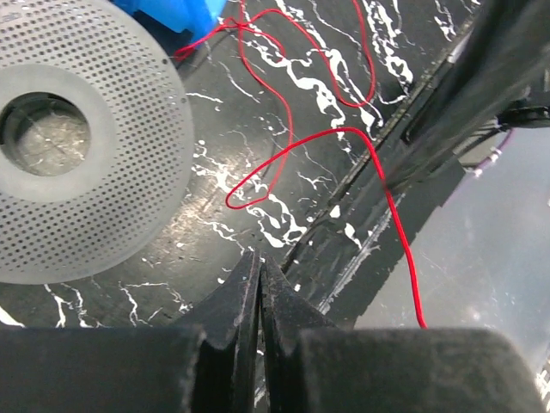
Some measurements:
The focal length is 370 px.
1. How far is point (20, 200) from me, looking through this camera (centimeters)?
About 23.3 cm.
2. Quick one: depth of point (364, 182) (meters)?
Approximately 0.437 m.
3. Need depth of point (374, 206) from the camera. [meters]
Estimated at 0.446 m.
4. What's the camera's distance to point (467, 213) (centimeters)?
Its depth is about 51.8 cm.
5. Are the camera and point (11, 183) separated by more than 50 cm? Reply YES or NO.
NO
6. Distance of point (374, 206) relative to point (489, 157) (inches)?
It comes to 8.3 in.
